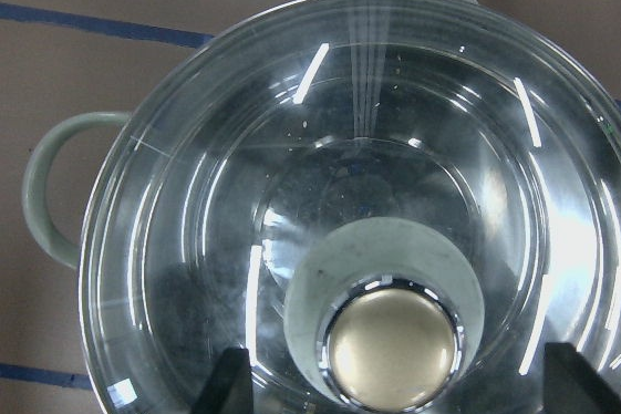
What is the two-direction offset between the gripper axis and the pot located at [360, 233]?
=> left 1.1 centimeters / up 3.8 centimeters
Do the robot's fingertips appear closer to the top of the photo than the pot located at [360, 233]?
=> no
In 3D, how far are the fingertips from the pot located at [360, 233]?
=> 4.2 centimeters
